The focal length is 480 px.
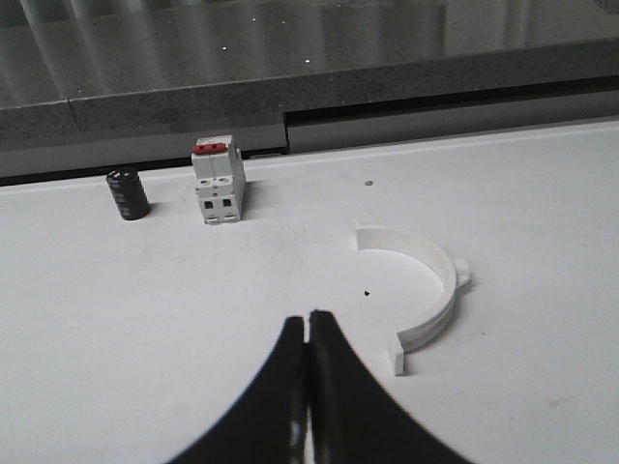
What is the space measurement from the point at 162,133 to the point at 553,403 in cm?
46.5

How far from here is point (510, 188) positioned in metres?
0.46

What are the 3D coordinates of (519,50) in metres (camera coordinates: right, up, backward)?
(0.220, 0.175, -0.495)

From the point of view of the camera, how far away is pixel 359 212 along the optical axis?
454 millimetres

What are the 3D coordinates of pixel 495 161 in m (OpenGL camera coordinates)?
(0.200, 0.062, -0.505)

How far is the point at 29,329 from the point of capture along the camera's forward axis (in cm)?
36.8

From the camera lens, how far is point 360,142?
0.58 meters

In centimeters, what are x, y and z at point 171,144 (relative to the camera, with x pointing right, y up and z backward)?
(-15.9, 9.0, -56.5)

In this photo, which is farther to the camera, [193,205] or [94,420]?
[193,205]

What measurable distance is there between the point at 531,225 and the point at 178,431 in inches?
12.47

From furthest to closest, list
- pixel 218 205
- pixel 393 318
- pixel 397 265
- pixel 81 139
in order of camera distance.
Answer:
pixel 81 139 > pixel 218 205 > pixel 397 265 > pixel 393 318

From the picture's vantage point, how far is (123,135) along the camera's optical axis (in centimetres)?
55.7

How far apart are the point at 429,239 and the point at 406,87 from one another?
0.19m

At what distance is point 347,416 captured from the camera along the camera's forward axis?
72 millimetres

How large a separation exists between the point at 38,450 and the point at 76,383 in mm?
47

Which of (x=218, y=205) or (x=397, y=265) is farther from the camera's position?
(x=218, y=205)

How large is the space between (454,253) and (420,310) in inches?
2.87

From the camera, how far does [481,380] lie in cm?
28.6

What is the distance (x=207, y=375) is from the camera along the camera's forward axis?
31.2 cm

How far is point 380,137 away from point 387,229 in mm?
211

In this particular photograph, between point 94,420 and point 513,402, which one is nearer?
point 513,402

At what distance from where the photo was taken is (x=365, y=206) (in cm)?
46.2

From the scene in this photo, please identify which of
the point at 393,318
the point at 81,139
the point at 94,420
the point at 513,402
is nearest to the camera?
the point at 513,402
